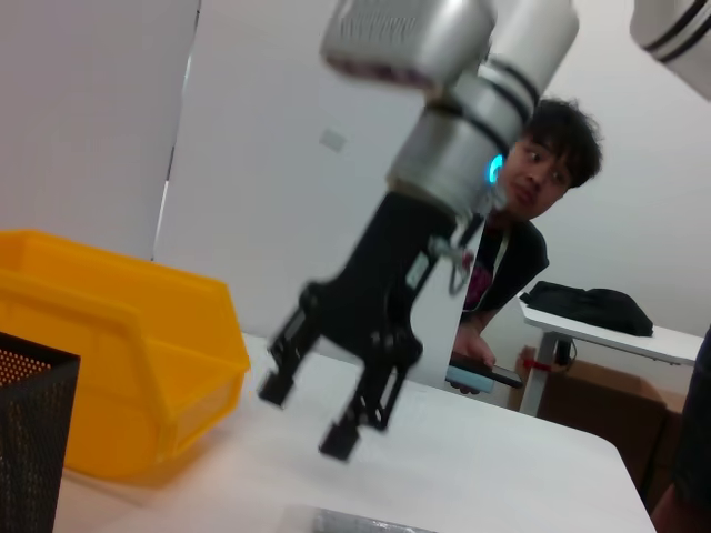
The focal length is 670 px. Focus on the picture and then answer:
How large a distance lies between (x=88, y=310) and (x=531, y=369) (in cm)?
211.9

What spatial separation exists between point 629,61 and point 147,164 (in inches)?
91.48

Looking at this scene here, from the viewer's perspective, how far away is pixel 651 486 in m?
2.616

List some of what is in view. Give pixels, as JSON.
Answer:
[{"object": "person", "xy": [533, 221]}]

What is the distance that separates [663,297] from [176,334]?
257.7 cm

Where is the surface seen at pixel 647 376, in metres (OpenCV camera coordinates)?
(1.314, 0.474, 3.005)

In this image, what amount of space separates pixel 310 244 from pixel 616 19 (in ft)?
7.356

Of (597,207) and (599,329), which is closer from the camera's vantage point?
(599,329)

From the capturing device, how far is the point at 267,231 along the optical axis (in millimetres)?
859

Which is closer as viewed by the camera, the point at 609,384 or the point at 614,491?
the point at 614,491

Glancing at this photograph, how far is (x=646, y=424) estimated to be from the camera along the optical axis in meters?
2.579

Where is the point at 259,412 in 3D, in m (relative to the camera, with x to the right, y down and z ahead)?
(-0.081, 0.130, 0.616)

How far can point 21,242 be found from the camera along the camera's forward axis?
1.851 ft

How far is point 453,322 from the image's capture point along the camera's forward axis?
83.5 centimetres

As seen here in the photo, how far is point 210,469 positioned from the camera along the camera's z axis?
48.9 cm

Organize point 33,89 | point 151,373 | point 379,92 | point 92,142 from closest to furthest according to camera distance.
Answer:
1. point 151,373
2. point 33,89
3. point 92,142
4. point 379,92

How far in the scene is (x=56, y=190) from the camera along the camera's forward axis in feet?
2.151

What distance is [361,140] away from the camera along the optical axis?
0.831 meters
